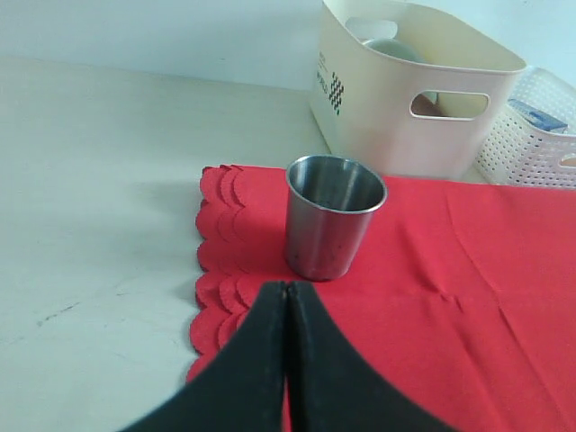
> Give a pixel on the cloth, and its distance along the optical axis in cm.
[243, 238], 37.8cm
> Can you see the cup? Return a boolean.
true
> How far apart are the point at [412, 351] and the point at [76, 392] in real space, point to point?
The direct distance between the point at [412, 351] and the point at [76, 392] works out to 22.0cm.
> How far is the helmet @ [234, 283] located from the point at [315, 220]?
I don't see the helmet anywhere in the frame.
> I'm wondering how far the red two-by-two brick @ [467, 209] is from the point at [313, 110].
There isn't a red two-by-two brick in this view.
